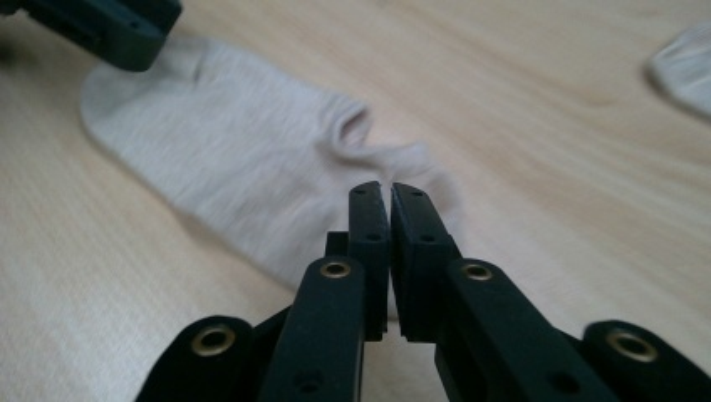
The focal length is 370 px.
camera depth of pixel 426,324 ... 3.1 in
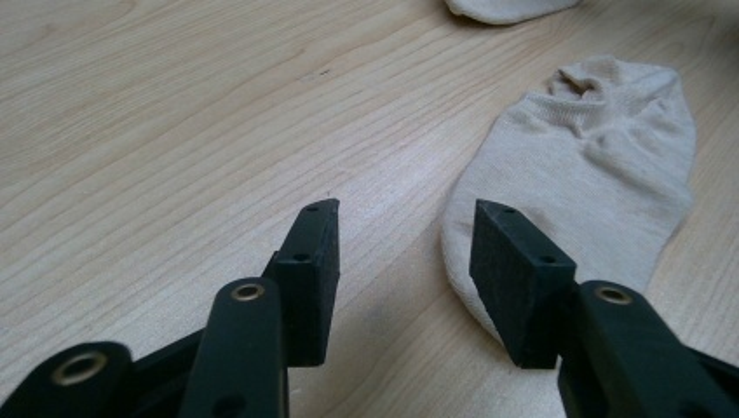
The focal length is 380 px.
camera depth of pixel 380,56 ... 8.0 in
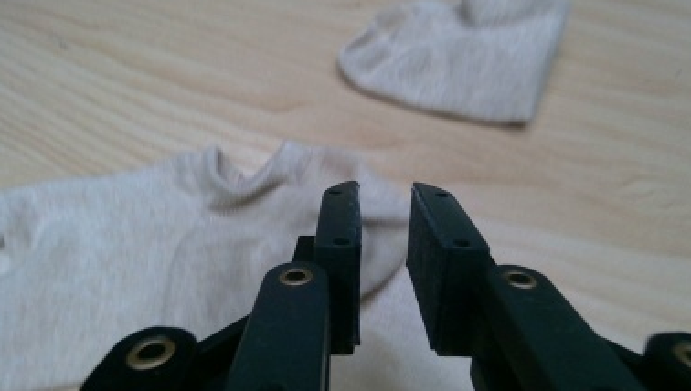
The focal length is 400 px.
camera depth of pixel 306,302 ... 2.5 in
